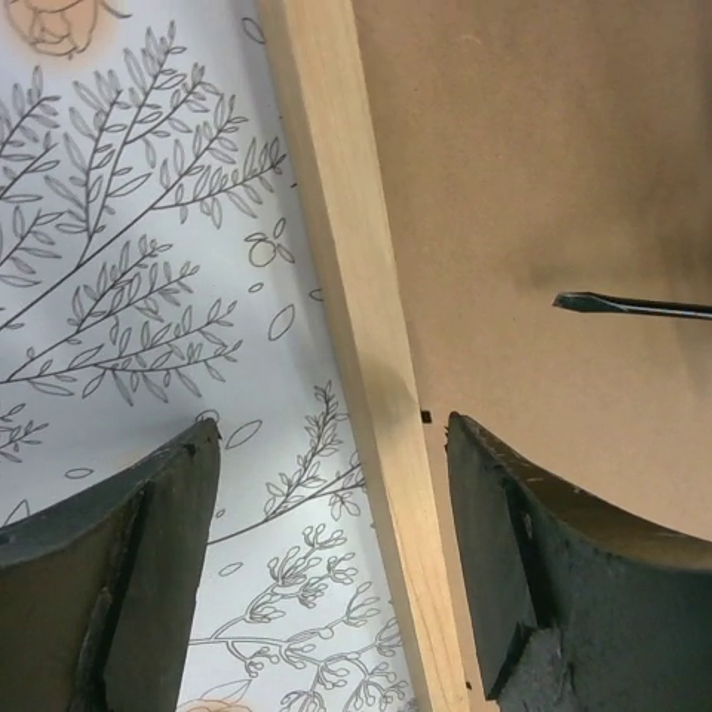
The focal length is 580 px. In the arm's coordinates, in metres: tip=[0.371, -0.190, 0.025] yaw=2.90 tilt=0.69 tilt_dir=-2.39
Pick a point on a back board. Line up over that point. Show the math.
Back board: at (567, 149)
Where the gripper would land: (307, 412)
Gap right in the image ≈ 0.078 m
Gap up in the image ≈ 0.071 m
Image right, in the arm's axes = (cos(yaw), sin(yaw)) = (cos(2.90), sin(2.90)) = (-0.971, 0.239)
Image up, in the arm's axes = (-sin(yaw), cos(yaw)) = (-0.239, -0.971)
Move = gap right * image right + gap up * image up = 0.078 * (-0.971, 0.239) + 0.071 * (-0.239, -0.971) = (-0.093, -0.050) m
Goal = tip + move = (0.371, -0.190) + (-0.093, -0.050) = (0.278, -0.240) m
Length of the move = sqrt((-0.093)^2 + (-0.050)^2) = 0.106 m
Lined up to begin with (within 0.02 m)? 0.106 >= 0.02, so no
